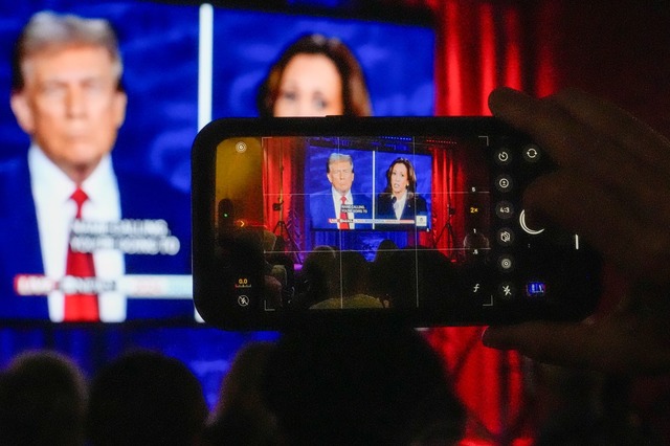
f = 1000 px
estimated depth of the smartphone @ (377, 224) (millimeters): 382
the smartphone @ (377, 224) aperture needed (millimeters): 77
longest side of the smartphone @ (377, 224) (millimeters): 153
